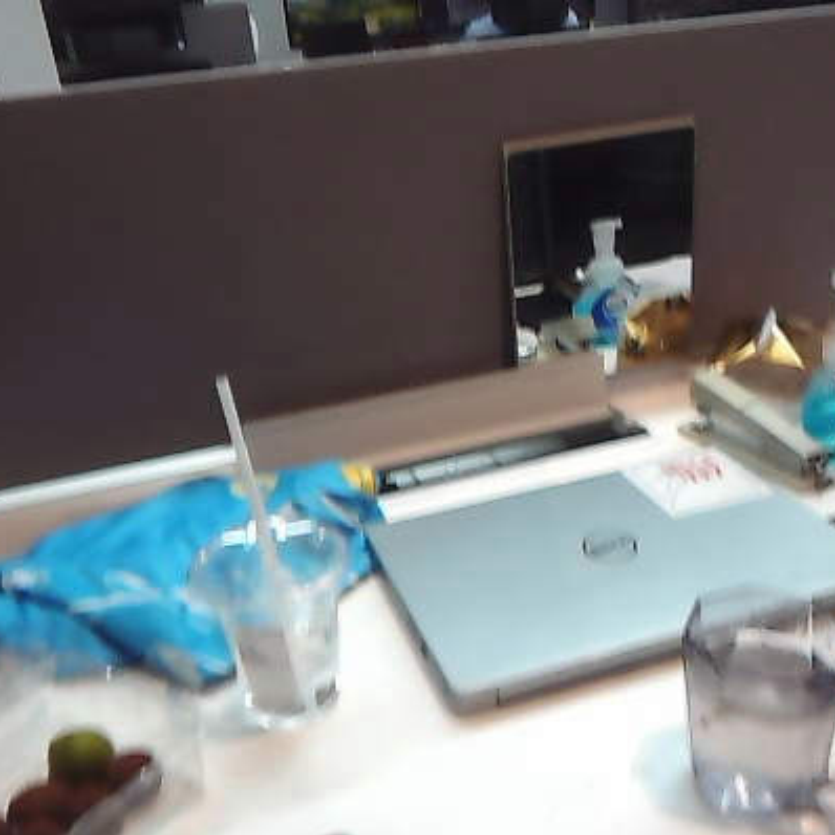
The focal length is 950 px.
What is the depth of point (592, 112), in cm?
88.4
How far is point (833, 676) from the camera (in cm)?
44.3
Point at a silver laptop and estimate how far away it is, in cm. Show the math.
Pixel: (531, 592)
Opposite edges: (409, 621), (833, 528)
Apparent size = √((833 − 409)² + (621 − 528)²) = 434 px
True size ≈ 32.4 cm
Distance from the camera = focal length × true size / apparent size = 950 × 32.4 / 434 = 70.9 cm
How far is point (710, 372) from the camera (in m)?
0.889
